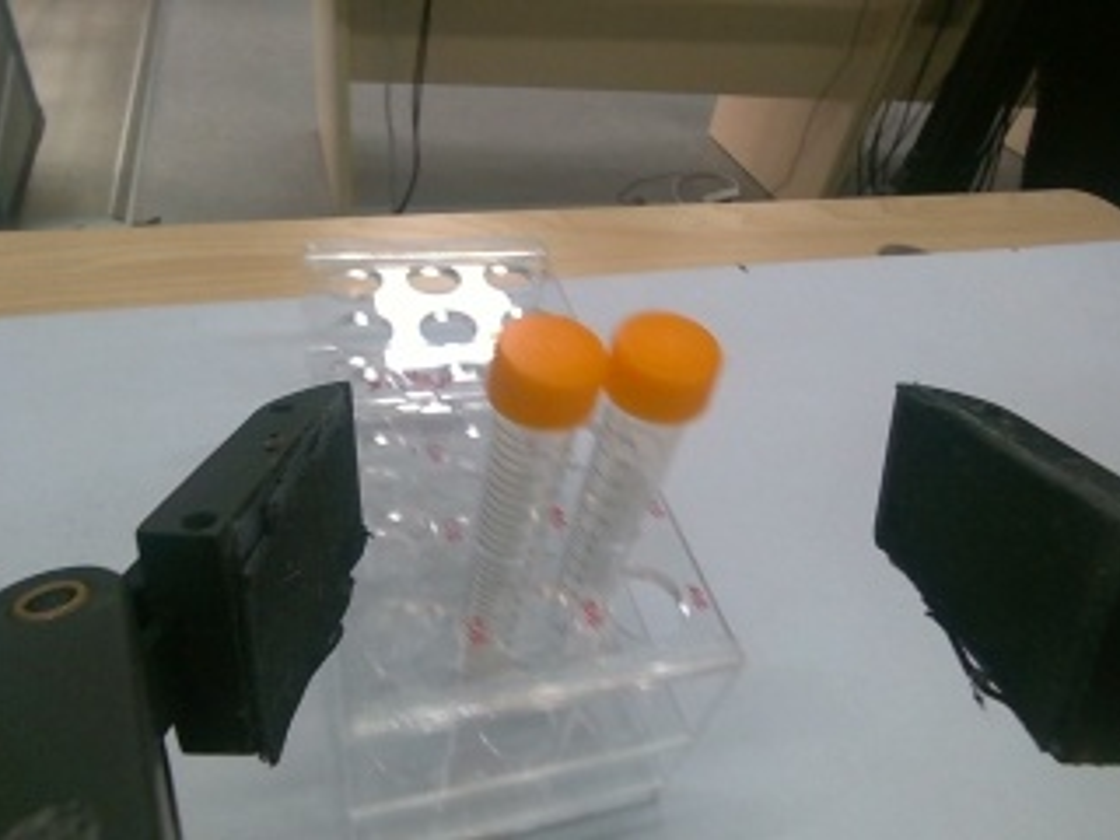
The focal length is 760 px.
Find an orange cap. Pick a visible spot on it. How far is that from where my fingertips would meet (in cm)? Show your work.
Where the fingertips would meet: at (609, 433), depth ≈ 11.2 cm
Orange cap: at (551, 365), depth ≈ 13.1 cm
Ahead = object depth − fingertip depth = 13.1 − 11.2 = 1.9 cm
Right of the fingertips ≈ -0.8 cm
Down from the fingertips ≈ -1.1 cm
Straight-line distance = √(ahead² + right² + down²) = √(1.9² + (-0.8)² + (-1.1)²) = 2.3 cm
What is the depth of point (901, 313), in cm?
39.3
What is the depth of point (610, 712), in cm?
16.6
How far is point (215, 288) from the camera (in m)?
0.36
